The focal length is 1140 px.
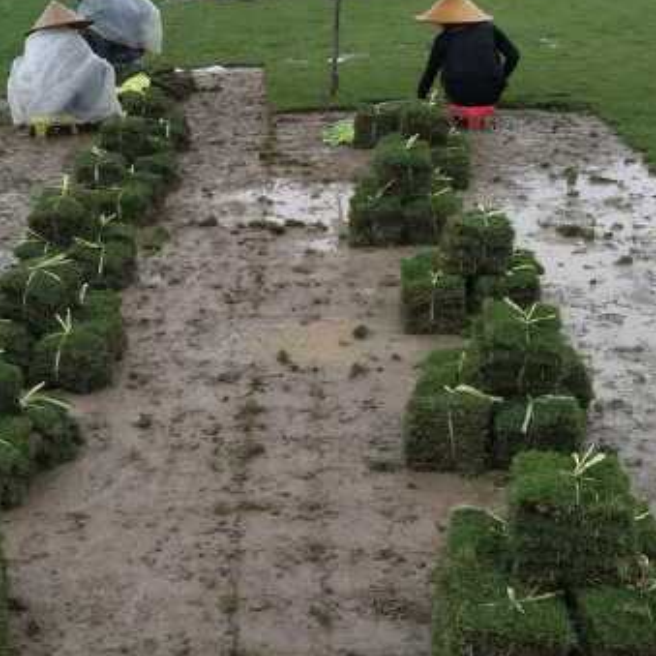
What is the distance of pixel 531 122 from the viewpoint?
12.8 meters

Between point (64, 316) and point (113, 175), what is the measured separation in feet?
10.9

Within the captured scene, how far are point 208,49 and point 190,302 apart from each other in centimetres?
1028

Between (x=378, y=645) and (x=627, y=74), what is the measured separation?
12.0 metres

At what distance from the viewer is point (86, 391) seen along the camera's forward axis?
661 centimetres

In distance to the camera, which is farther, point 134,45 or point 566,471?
point 134,45

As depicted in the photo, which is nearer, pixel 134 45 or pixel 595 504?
pixel 595 504

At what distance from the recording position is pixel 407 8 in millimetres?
20593

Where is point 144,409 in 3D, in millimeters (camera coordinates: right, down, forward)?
(-1050, 464, 6456)

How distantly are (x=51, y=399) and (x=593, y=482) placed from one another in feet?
9.66

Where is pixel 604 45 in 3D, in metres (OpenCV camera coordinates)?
(3.98, -4.07, 16.87)

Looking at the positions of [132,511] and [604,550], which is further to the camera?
[132,511]

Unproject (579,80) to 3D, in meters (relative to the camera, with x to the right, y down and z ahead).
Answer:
(3.15, -3.11, 14.68)

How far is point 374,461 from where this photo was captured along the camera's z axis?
19.2 ft

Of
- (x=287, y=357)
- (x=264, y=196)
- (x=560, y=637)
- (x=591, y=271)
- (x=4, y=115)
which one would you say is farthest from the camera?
(x=4, y=115)

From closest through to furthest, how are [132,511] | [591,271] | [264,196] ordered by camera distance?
[132,511] < [591,271] < [264,196]

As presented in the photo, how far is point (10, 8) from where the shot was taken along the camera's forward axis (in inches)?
872

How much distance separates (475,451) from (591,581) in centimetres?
147

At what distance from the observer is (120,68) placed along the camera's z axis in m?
14.6

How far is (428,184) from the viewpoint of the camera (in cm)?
930

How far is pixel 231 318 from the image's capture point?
7669 millimetres

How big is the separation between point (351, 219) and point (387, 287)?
3.46 feet

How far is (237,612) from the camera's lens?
4651 millimetres
